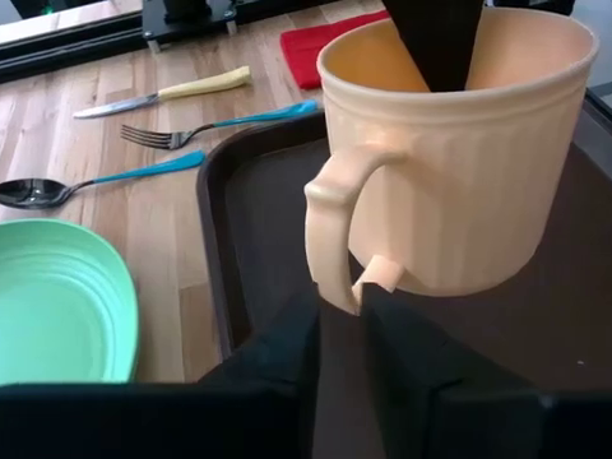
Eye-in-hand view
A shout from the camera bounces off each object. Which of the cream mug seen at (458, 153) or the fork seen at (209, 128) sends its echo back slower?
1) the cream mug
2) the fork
2) the fork

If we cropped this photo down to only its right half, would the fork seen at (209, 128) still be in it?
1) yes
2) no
2) no

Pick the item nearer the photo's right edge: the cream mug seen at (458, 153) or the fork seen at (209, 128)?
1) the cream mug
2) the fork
1) the cream mug

